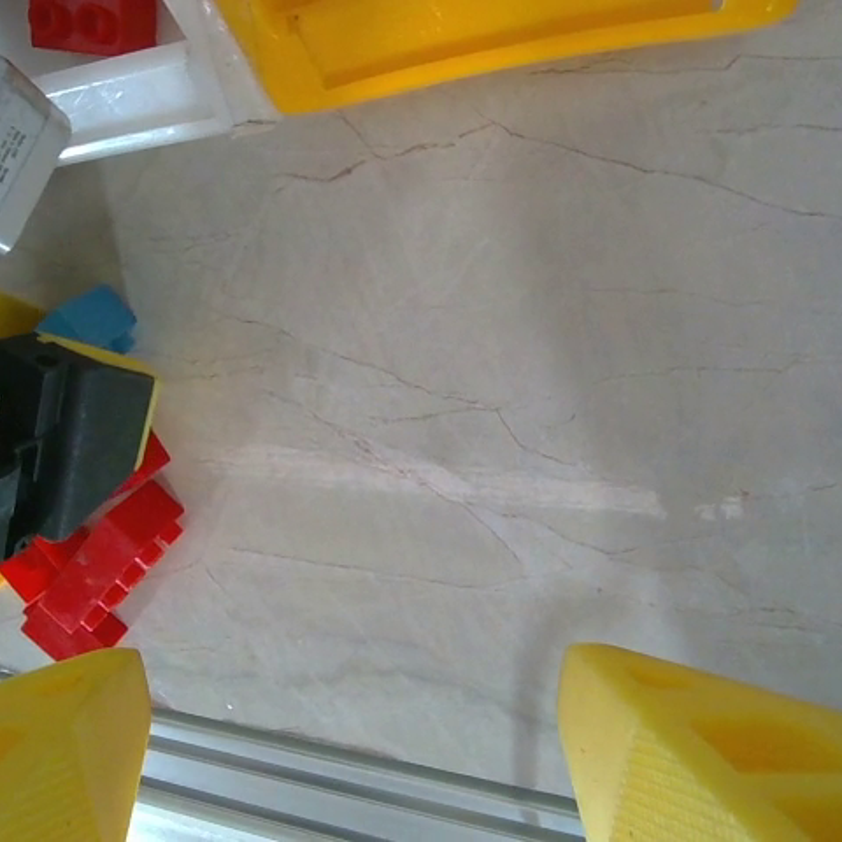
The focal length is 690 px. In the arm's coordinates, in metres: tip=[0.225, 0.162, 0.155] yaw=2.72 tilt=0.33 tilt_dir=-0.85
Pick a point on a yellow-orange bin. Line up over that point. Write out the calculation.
Yellow-orange bin: pixel (488, 44)
Where the gripper would land: (478, 393)
Offset right in the image ≈ 0.002 m
Offset up in the image ≈ 0.095 m
Image right, in the arm's axes = (cos(yaw), sin(yaw)) = (cos(2.72), sin(2.72)) = (-0.912, 0.409)
Image up, in the arm's axes = (-sin(yaw), cos(yaw)) = (-0.409, -0.912)
Move = offset right × image right + offset up × image up = 0.002 × (-0.912, 0.409) + 0.095 × (-0.409, -0.912) = (-0.041, -0.086) m
New position = tip + move = (0.225, 0.162) + (-0.041, -0.086) = (0.184, 0.076) m
Distance to move = √((-0.041)² + (-0.086)²) = 0.095 m
Lined up before moving (within 0.02 m)? 0.095 ≥ 0.02, so no
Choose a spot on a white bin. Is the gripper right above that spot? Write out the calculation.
White bin: pixel (146, 97)
Where the gripper would land: (478, 393)
Offset right in the image ≈ -0.087 m
Offset up in the image ≈ 0.087 m
Image right, in the arm's axes = (cos(yaw), sin(yaw)) = (cos(2.72), sin(2.72)) = (-0.912, 0.409)
Image up, in the arm's axes = (-sin(yaw), cos(yaw)) = (-0.409, -0.912)
Move = offset right × image right + offset up × image up = -0.087 × (-0.912, 0.409) + 0.087 × (-0.409, -0.912) = (0.044, -0.115) m
New position = tip + move = (0.225, 0.162) + (0.044, -0.115) = (0.269, 0.047) m
Distance to move = √(0.044² + (-0.115)²) = 0.123 m
Lined up (within 0.02 m)? 0.123 ≥ 0.02, so no
